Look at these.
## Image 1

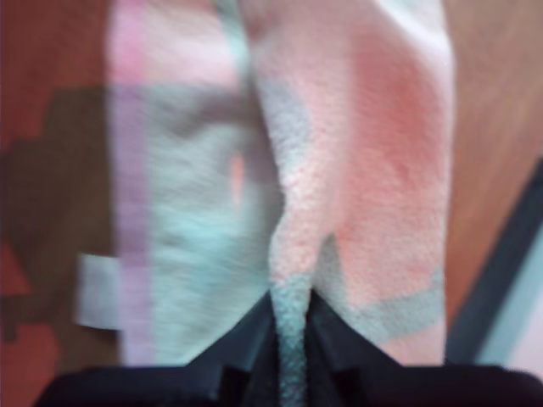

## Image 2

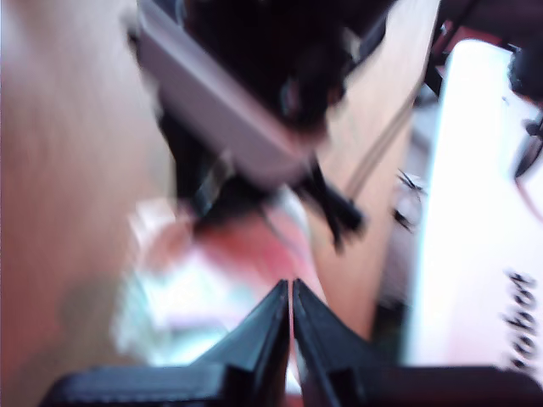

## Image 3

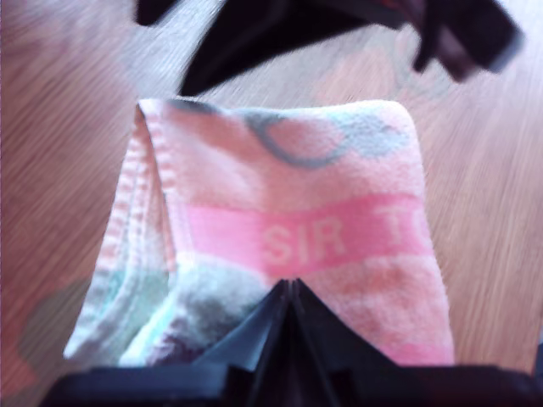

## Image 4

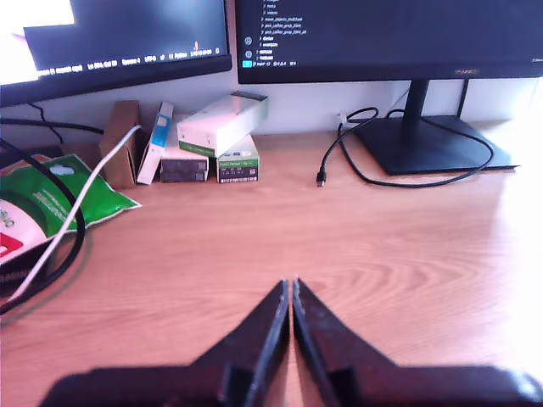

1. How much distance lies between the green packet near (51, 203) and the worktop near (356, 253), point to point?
11 inches.
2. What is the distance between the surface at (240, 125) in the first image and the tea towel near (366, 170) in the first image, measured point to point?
2 inches.
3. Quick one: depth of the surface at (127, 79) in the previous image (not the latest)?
8 inches.
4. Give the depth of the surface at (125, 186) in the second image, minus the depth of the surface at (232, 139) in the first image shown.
4 inches.
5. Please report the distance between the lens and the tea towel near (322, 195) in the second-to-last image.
6 inches.
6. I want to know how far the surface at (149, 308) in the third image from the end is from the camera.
10 inches.
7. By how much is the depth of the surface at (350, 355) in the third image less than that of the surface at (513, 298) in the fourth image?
9 inches.
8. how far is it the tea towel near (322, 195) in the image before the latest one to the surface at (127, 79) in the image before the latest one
5 inches.
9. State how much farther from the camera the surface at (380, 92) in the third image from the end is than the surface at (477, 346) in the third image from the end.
4 inches.
